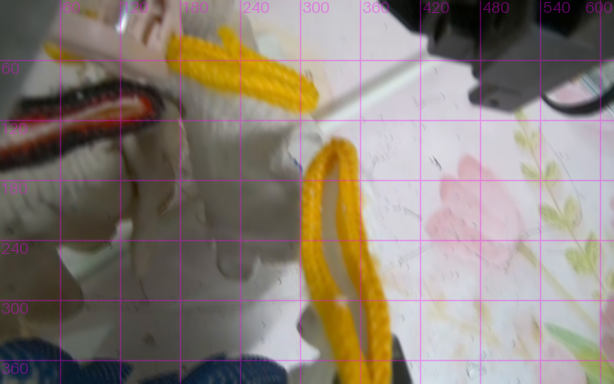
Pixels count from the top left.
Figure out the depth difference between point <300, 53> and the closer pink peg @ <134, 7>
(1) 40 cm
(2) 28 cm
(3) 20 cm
2
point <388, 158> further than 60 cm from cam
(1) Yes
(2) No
2
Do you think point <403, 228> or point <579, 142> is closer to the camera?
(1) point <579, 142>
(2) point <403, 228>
2
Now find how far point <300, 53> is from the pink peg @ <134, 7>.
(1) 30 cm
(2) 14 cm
1
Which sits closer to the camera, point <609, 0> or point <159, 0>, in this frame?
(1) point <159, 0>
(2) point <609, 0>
2
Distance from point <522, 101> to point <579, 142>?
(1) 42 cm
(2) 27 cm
1
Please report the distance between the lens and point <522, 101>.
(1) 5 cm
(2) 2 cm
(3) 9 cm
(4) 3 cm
3
